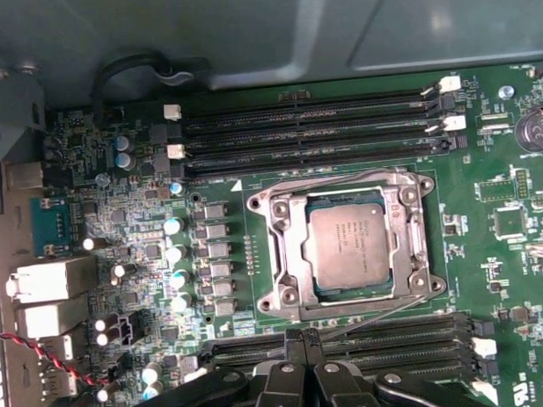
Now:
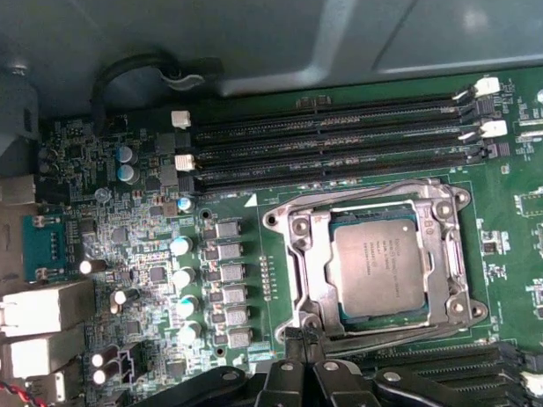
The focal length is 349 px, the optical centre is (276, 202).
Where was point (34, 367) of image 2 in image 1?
[46, 329]
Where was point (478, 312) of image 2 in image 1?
[438, 286]
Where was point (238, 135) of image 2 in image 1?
[224, 126]
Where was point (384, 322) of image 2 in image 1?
[354, 294]
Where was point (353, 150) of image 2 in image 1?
[329, 141]
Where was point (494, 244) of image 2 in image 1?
[454, 227]
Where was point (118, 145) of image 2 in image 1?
[116, 134]
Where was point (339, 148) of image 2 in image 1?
[316, 138]
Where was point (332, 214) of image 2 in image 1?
[308, 198]
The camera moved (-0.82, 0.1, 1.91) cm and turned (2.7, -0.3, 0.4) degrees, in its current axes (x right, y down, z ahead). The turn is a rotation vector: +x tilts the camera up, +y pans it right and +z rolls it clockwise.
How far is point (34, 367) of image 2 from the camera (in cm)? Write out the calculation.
In image 1: (46, 329)
Lens distortion: small
Without the rotation = (46, 329) rotated by (-2.7, 0.3, -0.4) degrees = (45, 349)
Shift in y = 349 - 367 = -18 px
Pixels from centre = 349 - 202 = 147 px
Depth = (focal length * move down - pixels from centre * move ahead) / shift = (349 * 0.1 - 147 * 1.91) / (-18) = (34.9 - 280.77) / (-18) = -245.87 / (-18) = 13.7 cm
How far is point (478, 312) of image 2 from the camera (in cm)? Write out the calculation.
In image 1: (438, 286)
Lens distortion: small
Without the rotation = (438, 286) rotated by (-2.7, 0.3, -0.4) degrees = (443, 303)
Shift in x = 443 - 478 = -35 px
Pixels from centre = 443 - 276 = 167 px
Depth = (focal length * move right - pixels from centre * move ahead) / shift = (349 * (-0.82) - 167 * 1.91) / (-35) = (-286.18 - 318.97) / (-35) = -605.15 / (-35) = 17.3 cm
